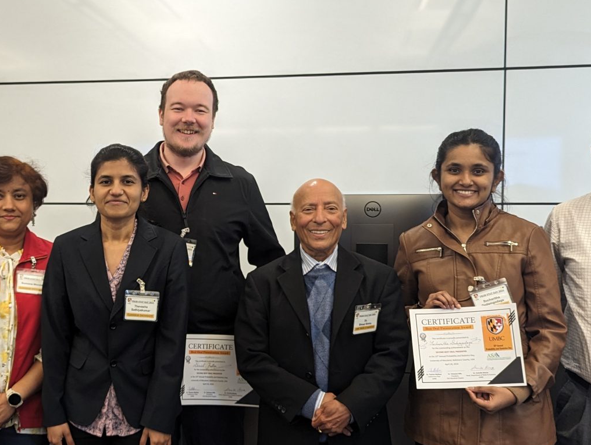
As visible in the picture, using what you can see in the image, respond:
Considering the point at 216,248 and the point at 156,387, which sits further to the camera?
the point at 216,248

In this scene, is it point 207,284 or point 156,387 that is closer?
point 156,387

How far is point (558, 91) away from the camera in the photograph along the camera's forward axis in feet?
13.3

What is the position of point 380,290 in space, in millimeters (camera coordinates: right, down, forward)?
(240, 200, 2109)

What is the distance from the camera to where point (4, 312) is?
6.50ft

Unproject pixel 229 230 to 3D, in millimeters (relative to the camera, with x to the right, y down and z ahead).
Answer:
(-231, 29, 2404)

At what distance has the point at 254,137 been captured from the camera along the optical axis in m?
4.15

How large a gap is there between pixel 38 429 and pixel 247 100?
8.45 ft

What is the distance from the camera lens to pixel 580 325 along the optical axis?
7.37 feet

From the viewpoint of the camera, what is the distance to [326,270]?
214 centimetres

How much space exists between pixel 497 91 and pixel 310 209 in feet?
7.76

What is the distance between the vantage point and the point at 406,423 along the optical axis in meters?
2.25

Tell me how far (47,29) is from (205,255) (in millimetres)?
2530

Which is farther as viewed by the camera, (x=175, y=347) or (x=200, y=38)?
(x=200, y=38)

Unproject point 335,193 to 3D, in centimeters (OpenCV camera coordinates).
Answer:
(11, -9, 212)

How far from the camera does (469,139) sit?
83.7 inches

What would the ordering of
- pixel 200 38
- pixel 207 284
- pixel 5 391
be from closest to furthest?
1. pixel 5 391
2. pixel 207 284
3. pixel 200 38

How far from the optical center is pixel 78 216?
4242 mm

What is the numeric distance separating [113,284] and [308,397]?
25.3 inches

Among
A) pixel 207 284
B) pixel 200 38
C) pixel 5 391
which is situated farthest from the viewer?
pixel 200 38

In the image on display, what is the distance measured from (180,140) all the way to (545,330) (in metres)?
1.28

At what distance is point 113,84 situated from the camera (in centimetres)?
416

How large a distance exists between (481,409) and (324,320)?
1.63 feet
